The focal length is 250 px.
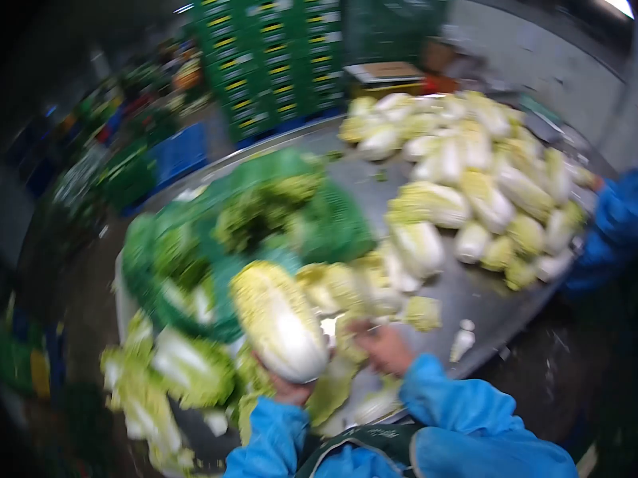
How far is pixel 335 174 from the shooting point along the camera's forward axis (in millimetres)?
865

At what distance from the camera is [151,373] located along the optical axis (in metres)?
0.497

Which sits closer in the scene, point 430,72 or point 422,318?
point 422,318

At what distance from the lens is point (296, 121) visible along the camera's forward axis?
214.7 cm

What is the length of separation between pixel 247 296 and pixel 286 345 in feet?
0.318

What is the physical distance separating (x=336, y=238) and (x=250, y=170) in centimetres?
35.0

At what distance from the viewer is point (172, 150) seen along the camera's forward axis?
2065 mm

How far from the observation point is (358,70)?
166.4cm

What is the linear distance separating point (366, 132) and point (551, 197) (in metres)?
0.716

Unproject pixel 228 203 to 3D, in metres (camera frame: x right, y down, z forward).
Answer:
(-0.258, -0.098, 0.654)

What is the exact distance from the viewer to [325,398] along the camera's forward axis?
466 millimetres

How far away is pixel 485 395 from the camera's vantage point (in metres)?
0.253

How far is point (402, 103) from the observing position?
36.81 inches

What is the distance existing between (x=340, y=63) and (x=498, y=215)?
6.139 ft

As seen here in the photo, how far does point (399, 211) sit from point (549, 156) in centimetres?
54.2

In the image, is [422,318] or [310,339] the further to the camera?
[422,318]

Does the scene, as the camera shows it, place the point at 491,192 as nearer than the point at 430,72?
Yes

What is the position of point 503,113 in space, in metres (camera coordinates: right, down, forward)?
(0.615, -0.431, 0.569)

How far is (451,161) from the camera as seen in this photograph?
26.40 inches

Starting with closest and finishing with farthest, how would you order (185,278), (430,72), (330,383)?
1. (330,383)
2. (185,278)
3. (430,72)

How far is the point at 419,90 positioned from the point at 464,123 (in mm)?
1182

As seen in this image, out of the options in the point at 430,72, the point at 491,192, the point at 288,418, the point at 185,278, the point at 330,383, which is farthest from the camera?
the point at 430,72

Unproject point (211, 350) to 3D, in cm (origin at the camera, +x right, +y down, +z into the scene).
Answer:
(-28.8, 29.1, 55.1)
